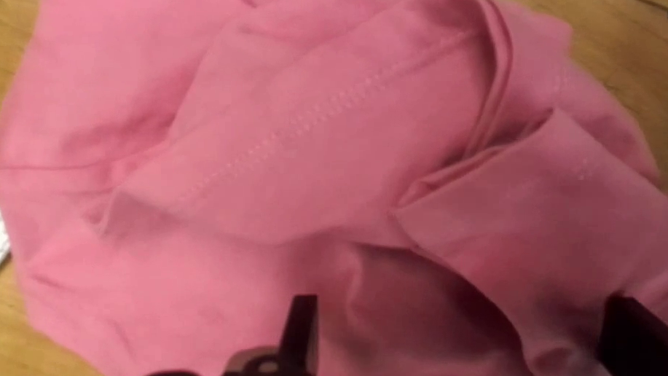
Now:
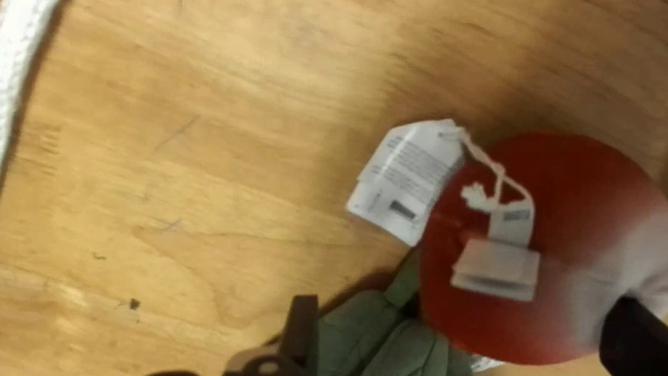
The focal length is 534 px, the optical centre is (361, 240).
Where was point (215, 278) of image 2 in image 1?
out of view
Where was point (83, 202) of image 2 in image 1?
out of view
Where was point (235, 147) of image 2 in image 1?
out of view
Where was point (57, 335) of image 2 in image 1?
out of view
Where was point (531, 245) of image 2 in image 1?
out of view
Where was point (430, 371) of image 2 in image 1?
out of view
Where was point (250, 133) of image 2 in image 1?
out of view
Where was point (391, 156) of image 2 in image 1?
out of view
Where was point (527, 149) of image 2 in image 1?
out of view
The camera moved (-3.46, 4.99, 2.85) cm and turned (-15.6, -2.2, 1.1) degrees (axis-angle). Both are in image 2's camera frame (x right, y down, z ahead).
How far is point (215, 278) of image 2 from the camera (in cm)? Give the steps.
Same point in image 1: out of view, so can't triangulate
Depth: about 23.3 cm
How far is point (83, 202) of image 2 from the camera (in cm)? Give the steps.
Same point in image 1: out of view, so can't triangulate
Depth: about 22.0 cm
